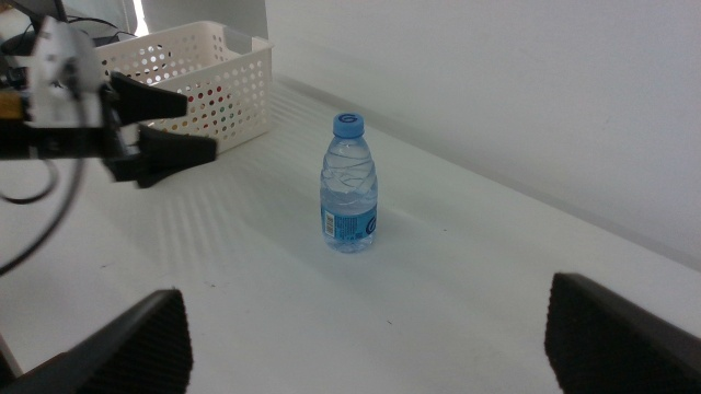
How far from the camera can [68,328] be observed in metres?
0.50

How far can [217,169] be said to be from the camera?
2.421 feet

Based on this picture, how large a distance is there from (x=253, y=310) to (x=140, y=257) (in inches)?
6.64

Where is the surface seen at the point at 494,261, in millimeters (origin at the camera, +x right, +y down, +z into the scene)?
(175, 71, 571)

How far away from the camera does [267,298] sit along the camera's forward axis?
529mm

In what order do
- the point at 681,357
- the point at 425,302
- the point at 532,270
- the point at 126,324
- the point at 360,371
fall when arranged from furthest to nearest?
the point at 532,270, the point at 425,302, the point at 360,371, the point at 126,324, the point at 681,357

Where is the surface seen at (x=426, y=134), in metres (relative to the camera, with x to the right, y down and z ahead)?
(0.141, -0.110, 0.833)

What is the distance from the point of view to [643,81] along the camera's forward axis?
1.861 feet

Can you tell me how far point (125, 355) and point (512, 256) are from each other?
21.20 inches

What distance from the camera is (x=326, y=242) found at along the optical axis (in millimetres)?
592

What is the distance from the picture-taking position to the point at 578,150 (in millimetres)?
658

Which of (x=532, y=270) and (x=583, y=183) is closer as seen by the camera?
(x=532, y=270)

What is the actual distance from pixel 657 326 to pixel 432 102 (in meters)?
0.73

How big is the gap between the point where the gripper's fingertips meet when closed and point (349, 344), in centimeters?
37.5

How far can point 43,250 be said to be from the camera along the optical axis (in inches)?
23.59

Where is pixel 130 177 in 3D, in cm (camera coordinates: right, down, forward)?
(-17.5, -1.8, 40.9)

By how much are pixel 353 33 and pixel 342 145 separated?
416mm

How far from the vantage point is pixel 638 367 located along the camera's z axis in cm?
8.3

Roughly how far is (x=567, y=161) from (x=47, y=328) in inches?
25.81

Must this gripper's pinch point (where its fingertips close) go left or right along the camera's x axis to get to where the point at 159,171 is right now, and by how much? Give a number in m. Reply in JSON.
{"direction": "left", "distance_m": 0.163}

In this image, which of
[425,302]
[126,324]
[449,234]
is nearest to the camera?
[126,324]

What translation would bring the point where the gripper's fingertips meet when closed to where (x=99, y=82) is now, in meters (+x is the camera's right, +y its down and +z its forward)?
(-0.200, -0.124, 0.274)

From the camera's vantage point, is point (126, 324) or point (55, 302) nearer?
point (126, 324)

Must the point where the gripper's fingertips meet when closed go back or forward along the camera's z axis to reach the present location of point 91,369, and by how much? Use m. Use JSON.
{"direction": "back", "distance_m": 0.030}

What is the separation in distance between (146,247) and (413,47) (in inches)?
19.35

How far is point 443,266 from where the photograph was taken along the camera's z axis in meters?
0.56

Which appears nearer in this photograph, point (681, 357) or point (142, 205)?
point (681, 357)
